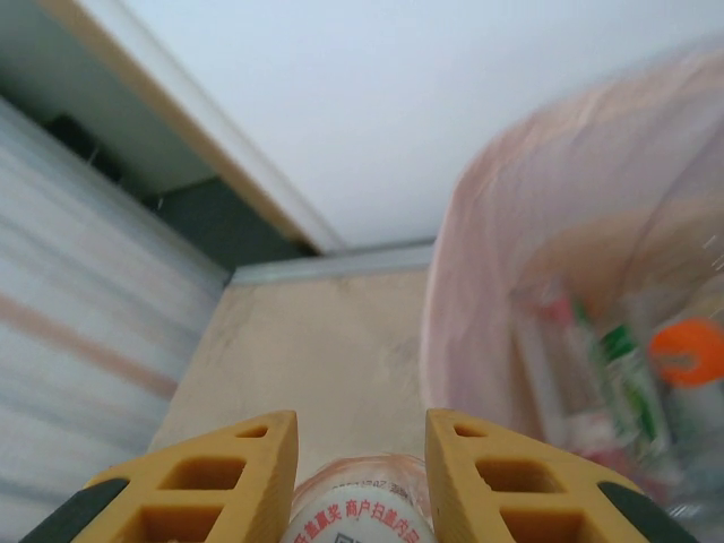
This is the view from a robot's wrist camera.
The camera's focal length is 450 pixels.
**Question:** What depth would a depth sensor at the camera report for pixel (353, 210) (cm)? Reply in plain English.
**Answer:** It's about 78.5 centimetres away.

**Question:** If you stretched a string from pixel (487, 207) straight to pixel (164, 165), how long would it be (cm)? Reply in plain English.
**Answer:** 366.0 centimetres

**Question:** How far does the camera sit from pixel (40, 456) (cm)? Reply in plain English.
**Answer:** Somewhere near 71.1 centimetres.

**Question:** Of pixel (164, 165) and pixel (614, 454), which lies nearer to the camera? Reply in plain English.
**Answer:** It looks like pixel (614, 454) is nearer.

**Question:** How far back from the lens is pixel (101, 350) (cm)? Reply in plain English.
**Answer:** Looks like 79.6 centimetres.

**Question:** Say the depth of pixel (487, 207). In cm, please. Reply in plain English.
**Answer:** Depth: 29.9 centimetres.

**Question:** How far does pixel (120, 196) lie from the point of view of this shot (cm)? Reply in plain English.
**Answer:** Its depth is about 81.8 centimetres.

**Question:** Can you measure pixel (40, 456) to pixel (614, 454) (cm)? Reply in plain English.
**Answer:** 82.4 centimetres or so.

